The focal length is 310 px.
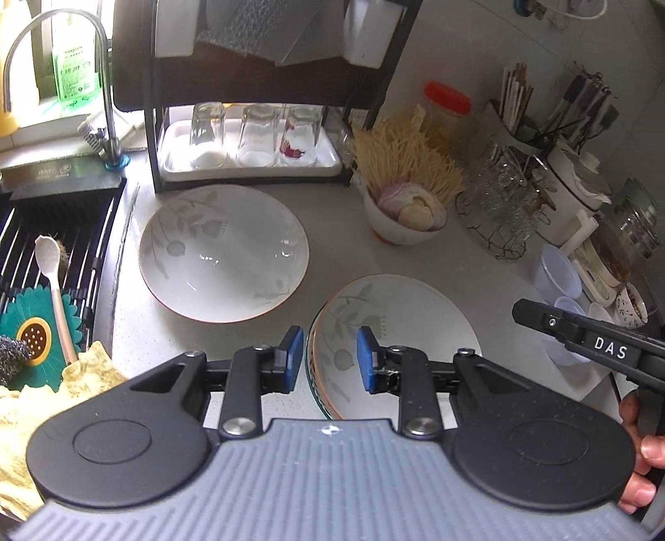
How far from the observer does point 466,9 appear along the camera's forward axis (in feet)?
1.255

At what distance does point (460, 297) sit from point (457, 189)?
15.3cm

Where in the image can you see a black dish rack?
(249,96)

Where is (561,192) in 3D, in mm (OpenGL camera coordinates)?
(472, 146, -516)

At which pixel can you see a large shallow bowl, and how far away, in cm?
[225,254], 35.5 cm

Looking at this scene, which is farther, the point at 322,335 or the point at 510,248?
the point at 510,248

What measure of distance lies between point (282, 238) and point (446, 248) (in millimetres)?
259

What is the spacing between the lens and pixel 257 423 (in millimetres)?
62

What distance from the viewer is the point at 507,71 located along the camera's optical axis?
18.38 inches

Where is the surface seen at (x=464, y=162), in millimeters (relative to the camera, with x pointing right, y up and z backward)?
(272, 210, -595)

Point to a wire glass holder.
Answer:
[499, 200]

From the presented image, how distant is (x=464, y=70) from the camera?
0.494 m

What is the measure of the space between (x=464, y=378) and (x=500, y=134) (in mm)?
621

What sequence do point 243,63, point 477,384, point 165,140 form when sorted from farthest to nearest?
point 165,140
point 243,63
point 477,384

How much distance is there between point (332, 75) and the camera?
0.380 metres

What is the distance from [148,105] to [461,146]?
22.01 inches

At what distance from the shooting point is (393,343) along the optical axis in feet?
1.102

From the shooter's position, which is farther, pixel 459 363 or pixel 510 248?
pixel 510 248

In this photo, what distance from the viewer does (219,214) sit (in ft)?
1.219

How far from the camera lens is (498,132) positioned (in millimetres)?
541

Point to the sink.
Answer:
(87, 277)
